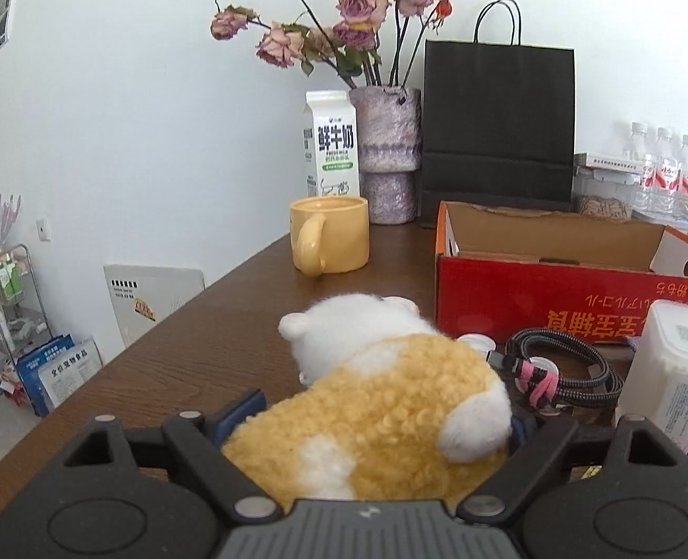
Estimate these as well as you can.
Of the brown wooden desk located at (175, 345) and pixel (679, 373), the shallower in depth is pixel (679, 373).
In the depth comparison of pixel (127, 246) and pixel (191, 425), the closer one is pixel (191, 425).
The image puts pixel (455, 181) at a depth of 61 cm.
